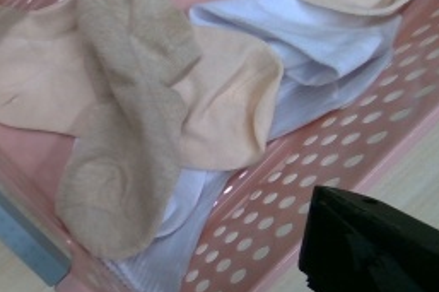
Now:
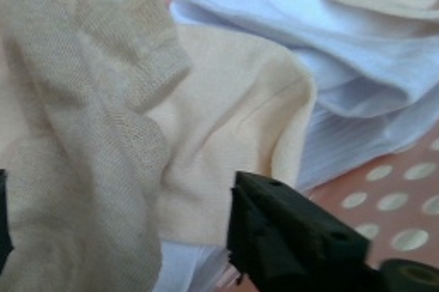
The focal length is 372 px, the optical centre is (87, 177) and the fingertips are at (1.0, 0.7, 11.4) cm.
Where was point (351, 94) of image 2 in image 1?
[309, 70]
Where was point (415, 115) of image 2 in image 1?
[356, 82]
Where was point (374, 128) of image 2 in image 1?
[327, 92]
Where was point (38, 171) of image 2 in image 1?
[105, 124]
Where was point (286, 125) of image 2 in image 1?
[263, 92]
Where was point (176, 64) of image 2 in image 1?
[192, 54]
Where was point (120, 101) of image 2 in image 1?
[156, 80]
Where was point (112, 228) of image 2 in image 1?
[153, 154]
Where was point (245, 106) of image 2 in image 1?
[238, 79]
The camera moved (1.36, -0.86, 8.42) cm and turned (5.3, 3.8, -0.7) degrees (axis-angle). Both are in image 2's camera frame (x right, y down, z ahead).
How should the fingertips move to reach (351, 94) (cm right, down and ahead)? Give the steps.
Match in image 1: (309, 70)
Lens distortion: small
Without the rotation = (309, 70) rotated by (-5.3, -3.8, 0.7) degrees = (274, 112)
Shift in x = 274 − 351 = -77 px
Pixels from centre = 274 − 87 = 187 px
Depth = (focal length × move right − pixels from centre × move ahead) / shift = (372 × 1.36 − 187 × 8.42) / (-77) = (505.92 − 1574.54) / (-77) = -1068.62 / (-77) = 13.9 cm
Right of the camera = (x − centre x) × depth / focal length = (351 − 87) × 13.9 / 372 = 9.9 cm
Down from the camera = (y − centre y) × depth / focal length = (94 − 177) × 13.9 / 372 = -3.1 cm
From the fingertips = (right, down, depth) − fingertips = (9.9, -3.1, 13.9) − (1.0, 0.7, 11.4) = (8.9, -3.8, 2.5) cm
Between the fingers? no
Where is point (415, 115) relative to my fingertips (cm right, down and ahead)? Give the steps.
Match in image 1: (356, 82)
Lens distortion: small
Without the rotation = (356, 82) rotated by (-5.3, -3.8, 0.7) degrees = (317, 124)
Shift in x = 317 − 415 = -98 px
Pixels from centre = 317 − 87 = 230 px
Depth = (focal length × move right − pixels from centre × move ahead) / shift = (372 × 1.36 − 230 × 8.42) / (-98) = (505.92 − 1936.6) / (-98) = -1430.68 / (-98) = 14.6 cm
Right of the camera = (x − centre x) × depth / focal length = (415 − 87) × 14.6 / 372 = 12.9 cm
Down from the camera = (y − centre y) × depth / focal length = (115 − 177) × 14.6 / 372 = -2.4 cm
From the fingertips = (right, down, depth) − fingertips = (12.9, -2.4, 14.6) − (1.0, 0.7, 11.4) = (11.9, -3.1, 3.2) cm
Between the fingers? no
